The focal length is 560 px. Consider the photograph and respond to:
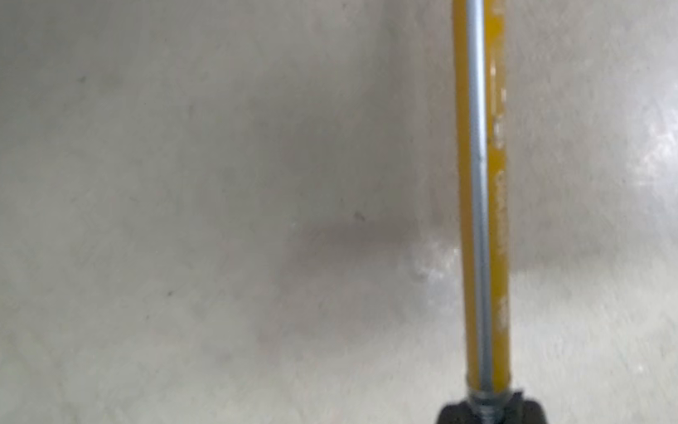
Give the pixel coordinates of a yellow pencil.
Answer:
(479,19)

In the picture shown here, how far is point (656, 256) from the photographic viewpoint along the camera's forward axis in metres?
0.103

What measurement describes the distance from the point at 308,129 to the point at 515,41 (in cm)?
4.4

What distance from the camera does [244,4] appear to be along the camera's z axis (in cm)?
10.8

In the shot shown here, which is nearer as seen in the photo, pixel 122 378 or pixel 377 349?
pixel 377 349

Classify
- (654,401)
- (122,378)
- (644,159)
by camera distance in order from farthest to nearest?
(122,378), (654,401), (644,159)

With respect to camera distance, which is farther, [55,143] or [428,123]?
[55,143]

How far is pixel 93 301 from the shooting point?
0.490 ft

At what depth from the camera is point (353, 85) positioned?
108mm

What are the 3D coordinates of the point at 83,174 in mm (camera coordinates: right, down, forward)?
(-50, -9, 135)

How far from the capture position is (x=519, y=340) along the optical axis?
12.1cm

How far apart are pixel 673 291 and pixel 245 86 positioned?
0.310 ft

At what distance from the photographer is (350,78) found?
107 millimetres

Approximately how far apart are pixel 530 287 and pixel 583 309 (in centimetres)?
1.3

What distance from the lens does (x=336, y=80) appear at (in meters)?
0.108

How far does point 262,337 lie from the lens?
141 mm

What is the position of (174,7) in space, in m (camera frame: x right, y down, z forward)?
(-0.029, -0.036, 0.112)

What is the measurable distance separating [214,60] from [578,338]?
0.300 feet
